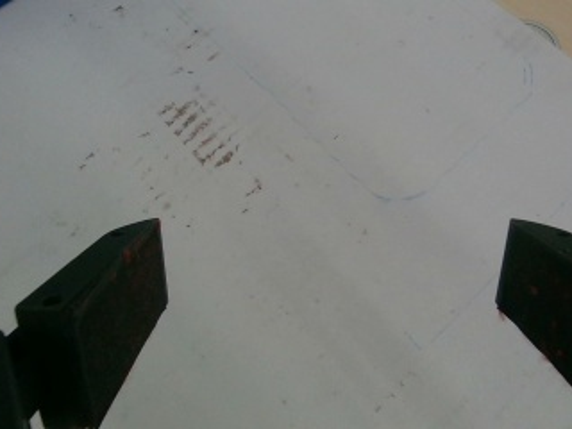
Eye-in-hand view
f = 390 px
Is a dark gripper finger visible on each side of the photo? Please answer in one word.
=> Yes
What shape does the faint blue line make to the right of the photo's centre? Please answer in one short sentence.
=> The line forms a V-like bend with a rounded corner.
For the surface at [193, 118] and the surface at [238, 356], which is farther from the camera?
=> the surface at [193, 118]
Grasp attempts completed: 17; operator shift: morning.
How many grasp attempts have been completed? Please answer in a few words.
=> 17 grasp attempts
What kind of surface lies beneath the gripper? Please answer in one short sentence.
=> It is a flat, whitish surface with brown smudges and faint lines.
